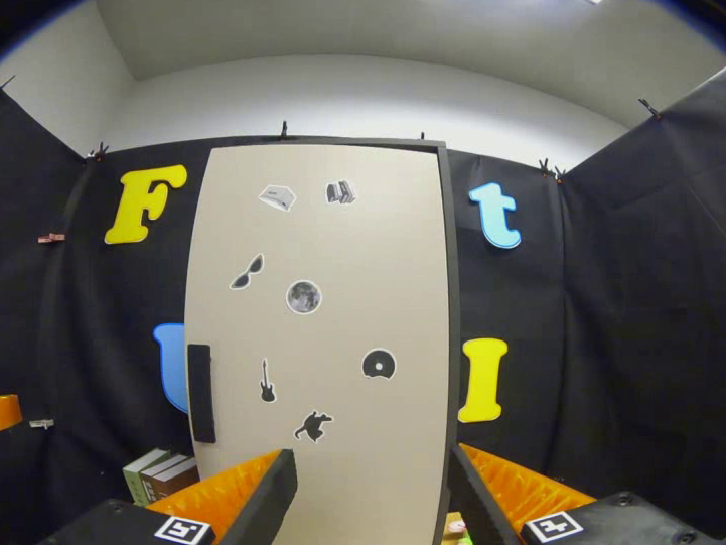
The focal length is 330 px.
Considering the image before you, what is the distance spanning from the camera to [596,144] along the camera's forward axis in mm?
1372

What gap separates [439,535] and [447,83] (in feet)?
6.162

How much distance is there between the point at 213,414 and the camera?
37.5 cm

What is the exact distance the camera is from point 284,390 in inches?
15.54

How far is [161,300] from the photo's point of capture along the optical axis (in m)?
0.840

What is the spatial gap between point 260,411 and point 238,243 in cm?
26.8

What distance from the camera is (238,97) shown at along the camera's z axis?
3.774ft

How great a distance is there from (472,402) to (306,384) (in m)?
0.784

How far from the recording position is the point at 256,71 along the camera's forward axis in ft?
3.968

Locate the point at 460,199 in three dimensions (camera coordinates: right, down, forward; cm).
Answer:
(35.0, -30.3, 111.2)

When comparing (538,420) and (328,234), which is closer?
(328,234)

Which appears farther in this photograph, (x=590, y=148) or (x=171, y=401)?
(x=590, y=148)

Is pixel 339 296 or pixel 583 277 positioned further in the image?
pixel 583 277

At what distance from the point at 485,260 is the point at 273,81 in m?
1.284

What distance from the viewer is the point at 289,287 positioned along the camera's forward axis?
429mm

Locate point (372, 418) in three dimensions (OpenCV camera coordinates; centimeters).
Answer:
(1.2, 22.2, 39.4)

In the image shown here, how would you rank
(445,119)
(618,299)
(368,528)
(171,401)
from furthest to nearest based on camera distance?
(445,119)
(618,299)
(171,401)
(368,528)

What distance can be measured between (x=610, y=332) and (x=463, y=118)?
1165 millimetres

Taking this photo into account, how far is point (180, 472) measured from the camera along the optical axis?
0.456 meters

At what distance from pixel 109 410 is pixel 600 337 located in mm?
1660

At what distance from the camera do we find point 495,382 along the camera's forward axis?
986 millimetres

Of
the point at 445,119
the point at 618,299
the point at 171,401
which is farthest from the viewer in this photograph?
the point at 445,119

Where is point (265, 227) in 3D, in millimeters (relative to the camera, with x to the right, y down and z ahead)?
(-139, -76, 446)
